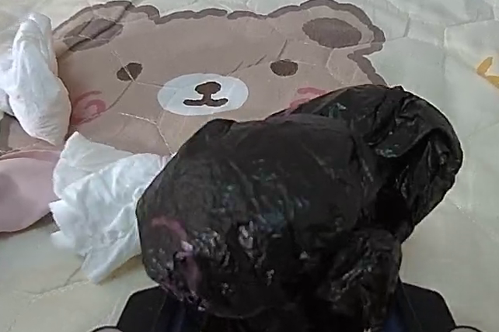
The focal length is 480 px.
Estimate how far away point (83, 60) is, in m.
0.27
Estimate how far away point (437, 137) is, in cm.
10.5
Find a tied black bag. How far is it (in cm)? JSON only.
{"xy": [277, 225], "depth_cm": 7.8}
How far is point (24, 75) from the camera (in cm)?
20.1
